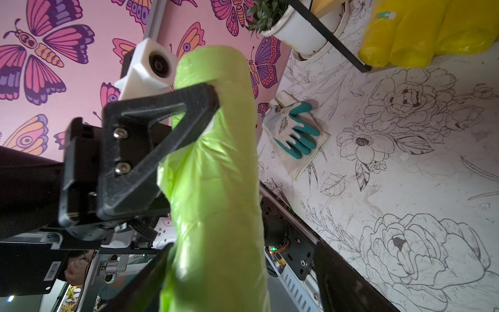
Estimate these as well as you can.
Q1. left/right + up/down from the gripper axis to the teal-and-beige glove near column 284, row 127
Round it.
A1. Move the gripper 10 centimeters right and 6 centimeters down.

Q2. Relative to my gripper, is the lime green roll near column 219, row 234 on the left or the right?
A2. That's left.

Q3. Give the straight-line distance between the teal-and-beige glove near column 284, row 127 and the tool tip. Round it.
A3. Around 40 centimeters to the teal-and-beige glove near column 284, row 127.

